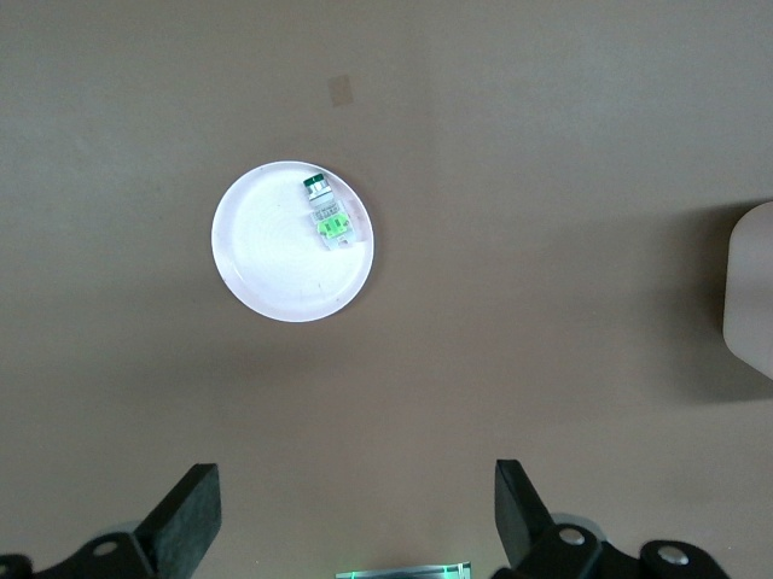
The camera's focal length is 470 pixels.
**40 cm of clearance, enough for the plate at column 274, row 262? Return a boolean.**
True

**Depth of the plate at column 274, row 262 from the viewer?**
55.3 cm.

